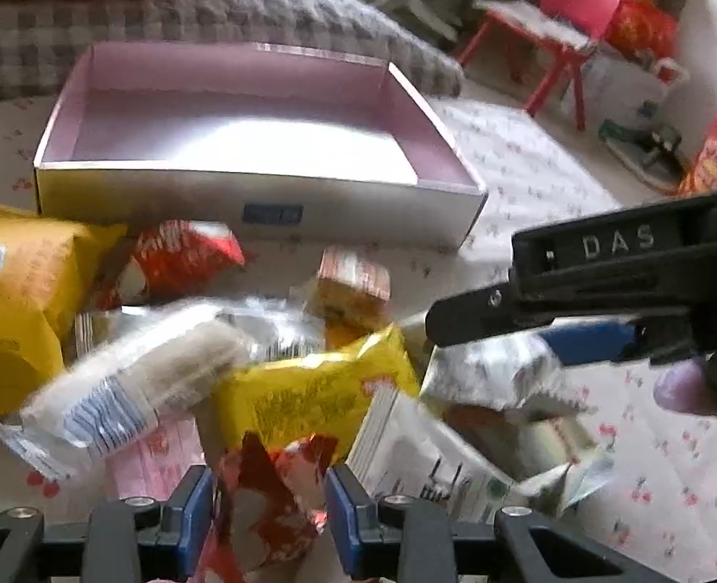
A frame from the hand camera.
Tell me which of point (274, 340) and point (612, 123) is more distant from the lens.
Of point (274, 340) and point (612, 123), the more distant from the viewpoint is point (612, 123).

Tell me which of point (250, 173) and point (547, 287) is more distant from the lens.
Of point (250, 173) and point (547, 287), the more distant from the viewpoint is point (250, 173).

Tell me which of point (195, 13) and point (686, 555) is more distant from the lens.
Of point (195, 13) and point (686, 555), the more distant from the viewpoint is point (195, 13).

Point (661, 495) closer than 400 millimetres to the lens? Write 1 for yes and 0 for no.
1

